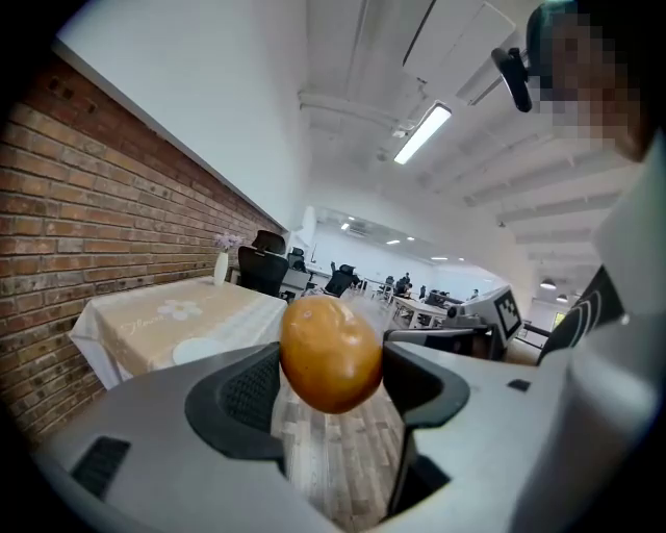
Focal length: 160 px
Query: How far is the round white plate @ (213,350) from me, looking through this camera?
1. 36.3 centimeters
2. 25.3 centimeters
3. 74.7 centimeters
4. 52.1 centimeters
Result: 1
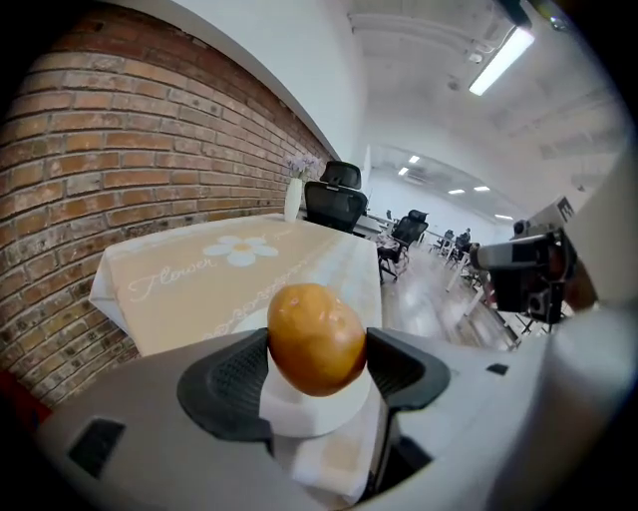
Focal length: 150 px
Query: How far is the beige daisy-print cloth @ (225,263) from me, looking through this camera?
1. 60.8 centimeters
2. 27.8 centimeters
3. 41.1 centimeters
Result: 2
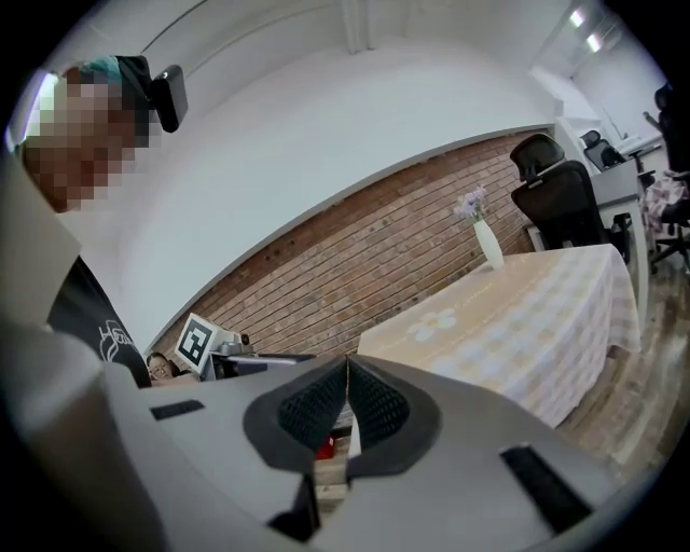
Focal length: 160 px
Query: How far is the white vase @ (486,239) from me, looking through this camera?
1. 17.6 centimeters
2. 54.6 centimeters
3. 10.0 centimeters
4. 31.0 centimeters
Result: 2
